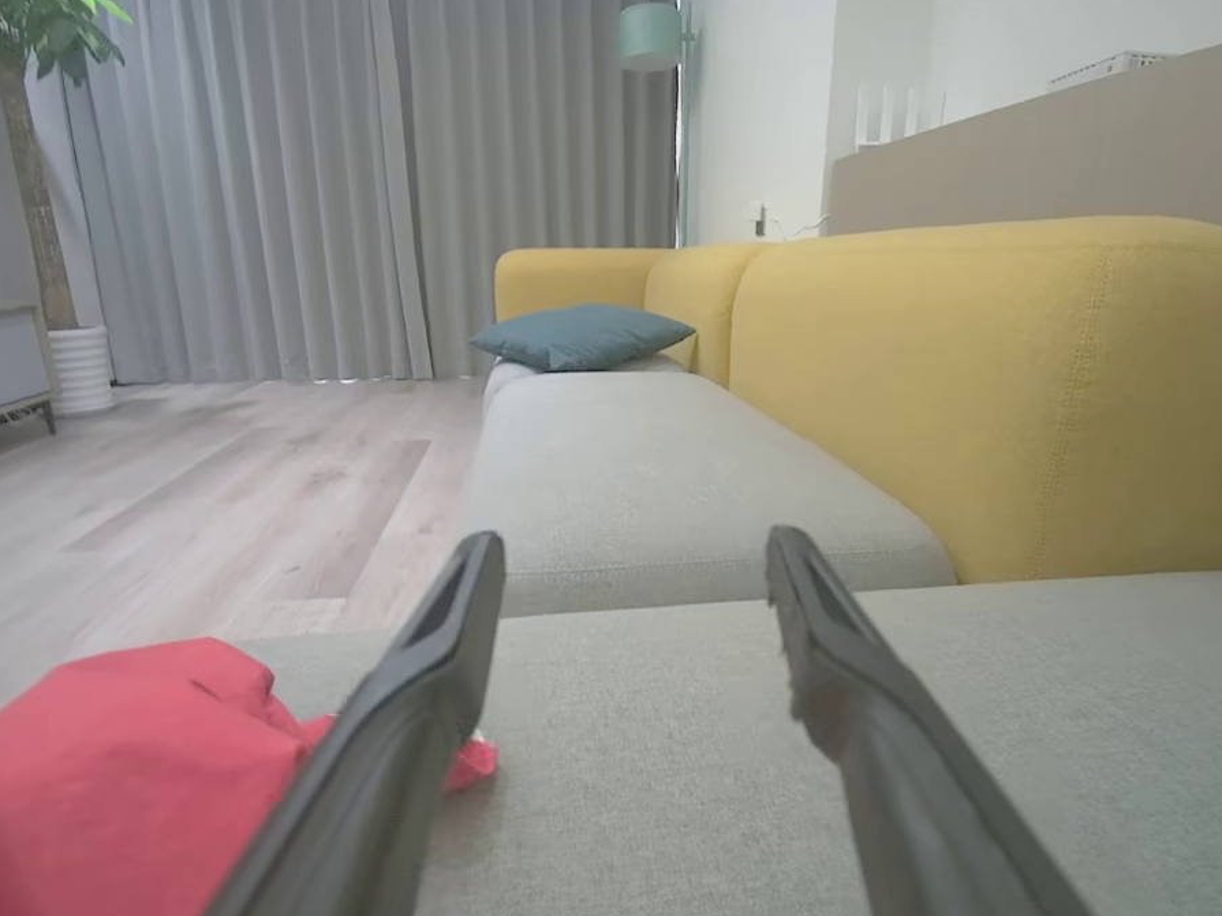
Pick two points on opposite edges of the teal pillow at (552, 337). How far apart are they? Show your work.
Real size: about 61.6 cm
Edge pixels: (473, 337), (684, 337)
Size in the image = 684 - 473 = 211 px
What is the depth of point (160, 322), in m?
3.45
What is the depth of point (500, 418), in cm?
125.7
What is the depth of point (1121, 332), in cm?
61.9
